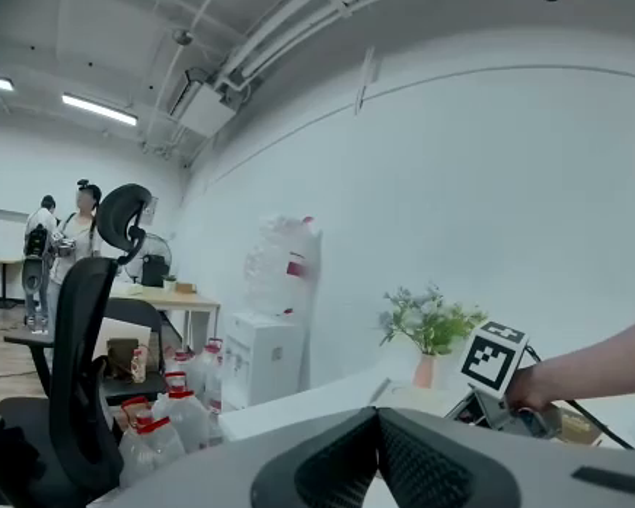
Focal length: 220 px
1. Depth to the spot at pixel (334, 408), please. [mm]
That's 437 mm.
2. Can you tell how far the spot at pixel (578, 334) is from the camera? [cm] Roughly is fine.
It's roughly 32 cm from the lens.
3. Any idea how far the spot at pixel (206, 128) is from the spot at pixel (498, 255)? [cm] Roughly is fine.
About 368 cm.
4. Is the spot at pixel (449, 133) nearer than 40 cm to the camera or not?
nope
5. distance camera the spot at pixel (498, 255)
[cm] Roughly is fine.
I'd estimate 56 cm.
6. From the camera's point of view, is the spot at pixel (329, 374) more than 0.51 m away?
yep
